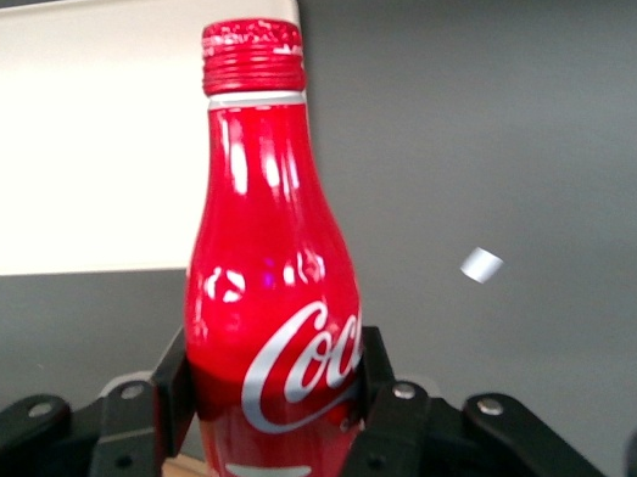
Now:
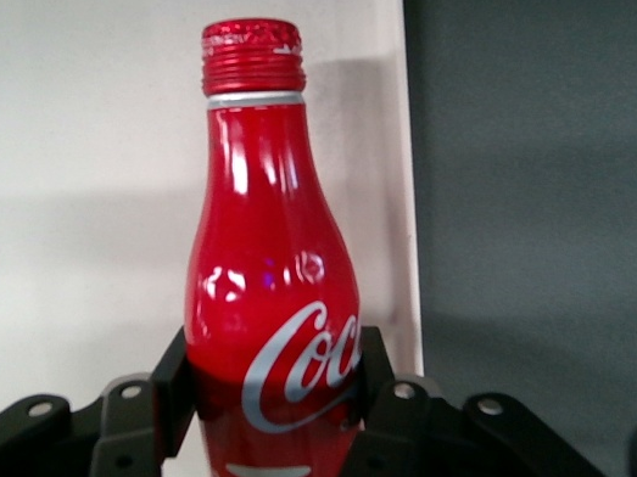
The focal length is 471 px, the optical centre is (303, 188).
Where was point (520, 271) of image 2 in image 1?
[358, 147]
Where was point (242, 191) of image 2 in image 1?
moved
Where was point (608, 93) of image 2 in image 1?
[390, 70]
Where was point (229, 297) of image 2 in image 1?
moved
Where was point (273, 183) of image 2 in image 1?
moved
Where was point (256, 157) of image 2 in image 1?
moved
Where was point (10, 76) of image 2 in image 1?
[128, 63]
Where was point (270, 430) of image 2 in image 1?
moved
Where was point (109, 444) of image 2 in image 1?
on the gripper
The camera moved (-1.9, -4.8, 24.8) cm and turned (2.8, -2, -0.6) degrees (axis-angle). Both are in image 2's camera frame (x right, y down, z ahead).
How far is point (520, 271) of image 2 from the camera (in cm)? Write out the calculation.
Same point in image 1: (358, 147)
Lens distortion: small
Corrected for the turn = (358, 147) rotated by (-2.8, 2, 0.6) degrees = (375, 171)
Shift in x = 375 - 520 = -145 px
Pixels from centre = 375 - 303 = 72 px
Depth = (focal length * move right - pixels from centre * move ahead) / shift = (471 * (-1.9) - 72 * 24.8) / (-145) = (-894.9 - 1785.6) / (-145) = -2680.5 / (-145) = 18.5 cm
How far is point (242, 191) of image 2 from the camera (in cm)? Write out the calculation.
Same point in image 1: it moved, so can't triangulate
Depth: about 12.0 cm
